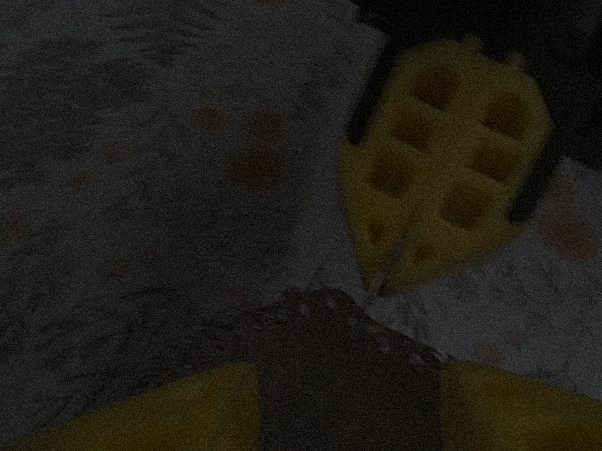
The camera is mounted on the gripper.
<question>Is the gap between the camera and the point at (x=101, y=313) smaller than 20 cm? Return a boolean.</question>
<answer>False</answer>
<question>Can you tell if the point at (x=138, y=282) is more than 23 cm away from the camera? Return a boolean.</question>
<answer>True</answer>
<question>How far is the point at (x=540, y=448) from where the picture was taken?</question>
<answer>7.2 cm.</answer>
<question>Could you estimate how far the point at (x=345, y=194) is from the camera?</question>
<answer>13.9 cm.</answer>
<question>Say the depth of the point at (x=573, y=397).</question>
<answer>7.4 cm.</answer>
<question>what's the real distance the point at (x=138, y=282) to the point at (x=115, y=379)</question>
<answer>5.3 cm.</answer>
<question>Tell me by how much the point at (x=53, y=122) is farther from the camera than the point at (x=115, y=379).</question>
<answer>10.1 cm.</answer>
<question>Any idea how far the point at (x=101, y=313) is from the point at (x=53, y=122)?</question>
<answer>15.2 cm.</answer>
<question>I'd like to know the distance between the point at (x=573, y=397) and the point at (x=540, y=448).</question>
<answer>0.8 cm.</answer>
